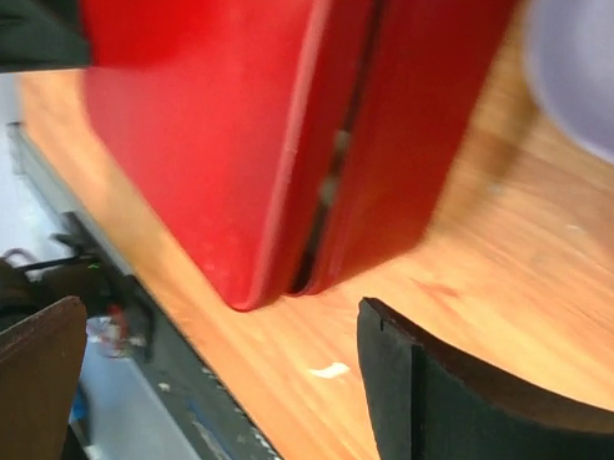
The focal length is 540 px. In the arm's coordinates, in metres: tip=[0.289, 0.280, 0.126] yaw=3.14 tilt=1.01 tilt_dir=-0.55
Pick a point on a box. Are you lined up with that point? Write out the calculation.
Box: at (242, 119)
Spot straight below the gripper: (317, 275)
Gap right in the picture ~ -0.027 m
Gap up in the picture ~ 0.046 m
Picture right, in the arm's axes = (cos(yaw), sin(yaw)) = (cos(3.14), sin(3.14)) = (-1.000, 0.002)
Picture up, in the arm's axes = (-sin(yaw), cos(yaw)) = (-0.002, -1.000)
Move = gap right * picture right + gap up * picture up = -0.027 * (-1.000, 0.002) + 0.046 * (-0.002, -1.000) = (0.027, -0.046) m
Goal = tip + move = (0.289, 0.280) + (0.027, -0.046) = (0.316, 0.234) m
Length of the move = sqrt(0.027**2 + (-0.046)**2) = 0.053 m
Lined up (within 0.02 m)? 0.053 >= 0.02, so no
